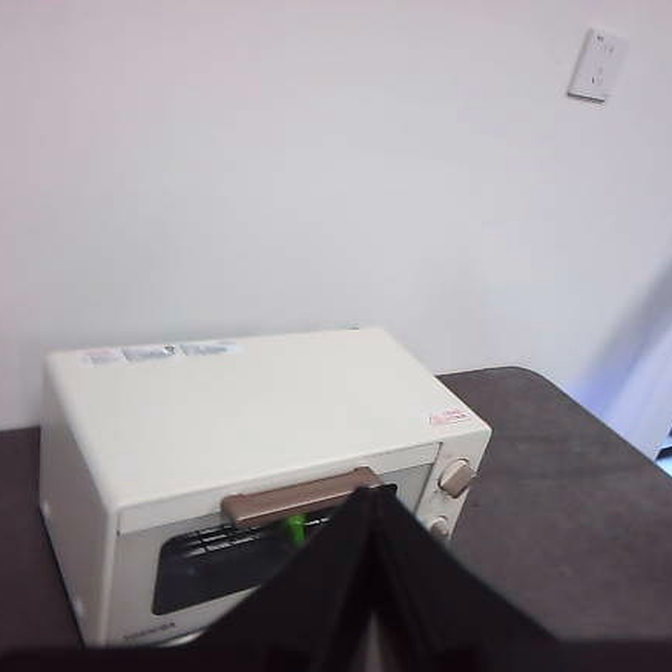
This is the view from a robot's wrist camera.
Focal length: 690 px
1. What direction, left or right, puts the gripper in line with the handle?
left
2. Estimate the distance from the camera to the handle.
514 mm
